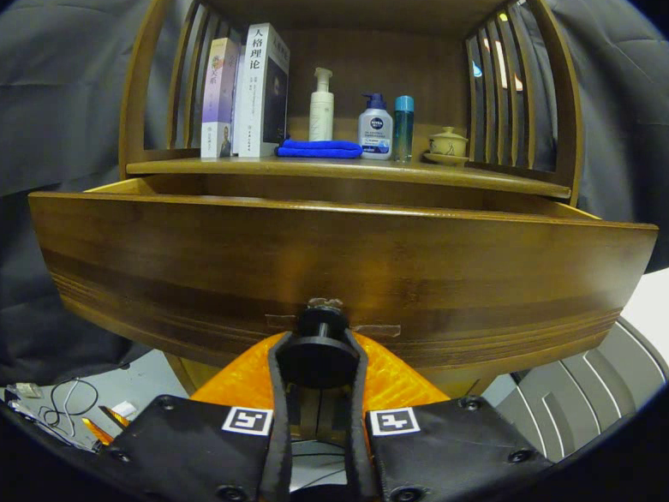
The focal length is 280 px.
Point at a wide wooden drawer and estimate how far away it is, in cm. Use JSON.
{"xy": [181, 256], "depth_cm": 14.8}
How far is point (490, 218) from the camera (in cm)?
12.5
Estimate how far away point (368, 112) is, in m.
0.44
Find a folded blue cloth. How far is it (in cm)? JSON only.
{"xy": [319, 149], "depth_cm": 41.6}
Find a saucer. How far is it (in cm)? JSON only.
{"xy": [447, 158], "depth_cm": 46.2}
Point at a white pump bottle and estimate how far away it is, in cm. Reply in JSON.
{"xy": [323, 109], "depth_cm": 45.1}
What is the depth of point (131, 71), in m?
0.23
